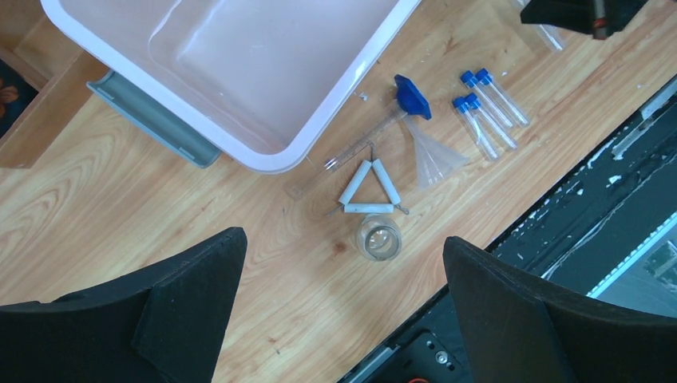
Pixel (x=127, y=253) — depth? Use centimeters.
38
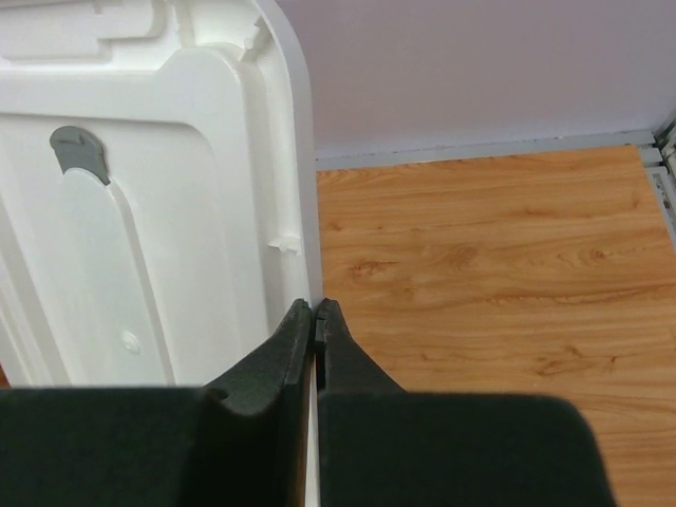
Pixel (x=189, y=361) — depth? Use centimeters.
20
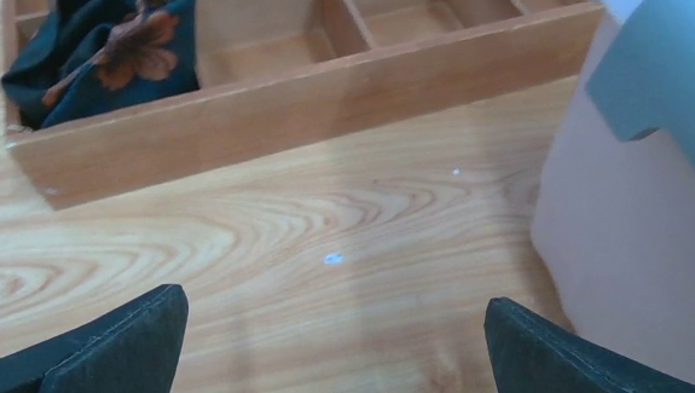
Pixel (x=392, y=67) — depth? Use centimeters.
26
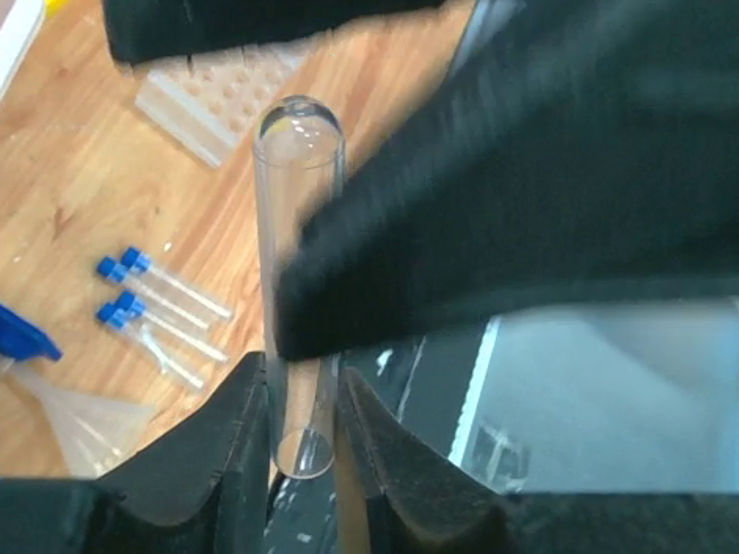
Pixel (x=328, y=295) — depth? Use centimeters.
6
